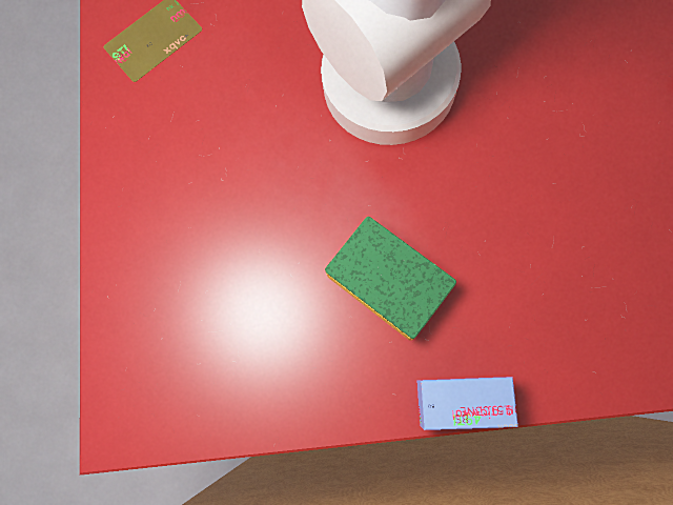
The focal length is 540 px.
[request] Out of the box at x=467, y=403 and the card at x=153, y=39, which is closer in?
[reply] box
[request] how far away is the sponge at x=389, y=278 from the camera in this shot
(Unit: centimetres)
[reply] 43.6
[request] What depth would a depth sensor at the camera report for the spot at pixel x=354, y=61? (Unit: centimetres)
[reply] 39.2
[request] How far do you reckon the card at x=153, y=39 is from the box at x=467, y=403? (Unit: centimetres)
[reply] 44.5
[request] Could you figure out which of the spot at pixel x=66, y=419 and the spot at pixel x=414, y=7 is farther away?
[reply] spot at pixel x=66, y=419
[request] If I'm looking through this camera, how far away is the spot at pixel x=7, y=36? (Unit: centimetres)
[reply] 146.2
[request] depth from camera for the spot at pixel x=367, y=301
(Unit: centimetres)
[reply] 43.2
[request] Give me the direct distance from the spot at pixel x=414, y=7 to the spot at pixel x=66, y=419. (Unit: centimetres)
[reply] 122.5
